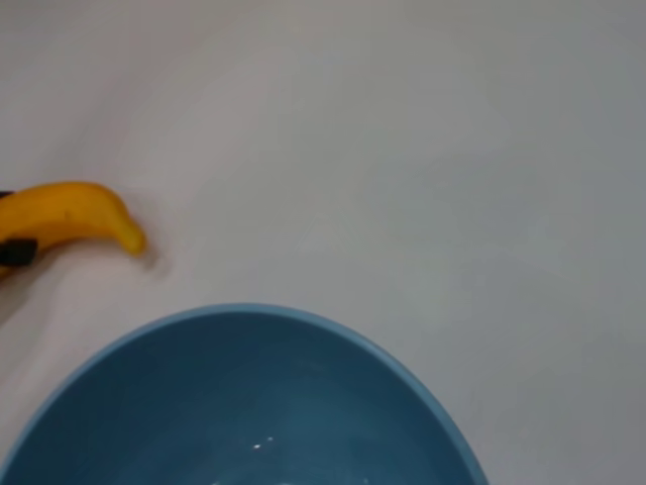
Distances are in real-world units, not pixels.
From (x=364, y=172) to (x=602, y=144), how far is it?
132 mm

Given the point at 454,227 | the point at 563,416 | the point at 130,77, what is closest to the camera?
the point at 563,416

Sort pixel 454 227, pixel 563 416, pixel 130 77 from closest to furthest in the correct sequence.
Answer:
pixel 563 416 < pixel 454 227 < pixel 130 77

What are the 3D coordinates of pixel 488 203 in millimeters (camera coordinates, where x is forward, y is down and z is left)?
(334, -22, -86)

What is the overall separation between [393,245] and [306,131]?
4.31 inches

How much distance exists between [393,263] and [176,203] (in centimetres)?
14.9

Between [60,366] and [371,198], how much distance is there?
19.5cm

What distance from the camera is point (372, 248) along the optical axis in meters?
0.33

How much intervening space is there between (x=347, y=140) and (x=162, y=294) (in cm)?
14.6

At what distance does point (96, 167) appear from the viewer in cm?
42.3

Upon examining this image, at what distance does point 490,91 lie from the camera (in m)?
0.38

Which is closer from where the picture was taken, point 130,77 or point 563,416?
point 563,416

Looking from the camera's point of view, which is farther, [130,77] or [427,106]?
[130,77]

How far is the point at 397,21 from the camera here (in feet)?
1.47

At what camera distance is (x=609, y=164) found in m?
0.33

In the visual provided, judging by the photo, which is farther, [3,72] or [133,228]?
[3,72]

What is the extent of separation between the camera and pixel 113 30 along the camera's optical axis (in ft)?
1.72

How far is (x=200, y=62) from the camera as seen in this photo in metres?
0.47

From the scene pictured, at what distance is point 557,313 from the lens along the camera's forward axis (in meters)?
0.29

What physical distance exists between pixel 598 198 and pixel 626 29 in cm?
14.3

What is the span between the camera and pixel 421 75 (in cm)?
40.6

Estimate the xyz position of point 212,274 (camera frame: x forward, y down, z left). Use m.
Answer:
(0.349, 0.017, 0.067)

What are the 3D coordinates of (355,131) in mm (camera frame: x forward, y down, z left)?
(387, -71, -16)
